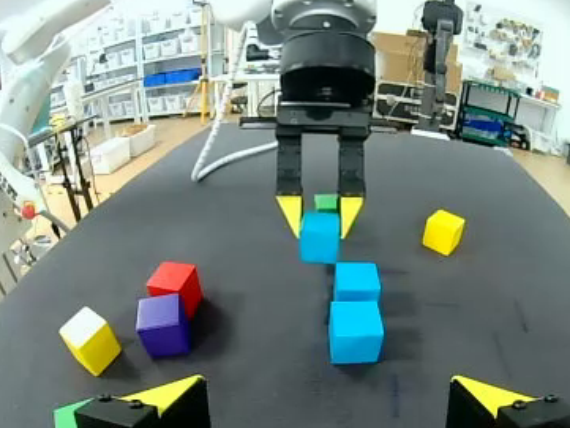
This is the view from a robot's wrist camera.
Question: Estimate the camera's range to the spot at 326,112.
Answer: From where the picture was taken, the spot at 326,112 is about 0.265 metres away.

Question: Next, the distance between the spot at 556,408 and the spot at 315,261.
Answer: The real-world distance between the spot at 556,408 and the spot at 315,261 is approximately 0.219 metres.

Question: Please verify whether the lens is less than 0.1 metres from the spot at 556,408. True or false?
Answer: True.

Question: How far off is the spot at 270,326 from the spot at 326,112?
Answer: As the crow flies, the spot at 326,112 to the spot at 270,326 is 0.172 metres.

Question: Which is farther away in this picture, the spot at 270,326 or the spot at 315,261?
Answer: Of the spot at 270,326 and the spot at 315,261, the one sitting further away is the spot at 315,261.

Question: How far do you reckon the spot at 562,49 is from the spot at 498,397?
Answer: The distance separating the spot at 562,49 and the spot at 498,397 is roughly 5.377 metres.

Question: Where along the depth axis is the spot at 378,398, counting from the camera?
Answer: Looking through the camera, the spot at 378,398 is about 0.171 metres away.

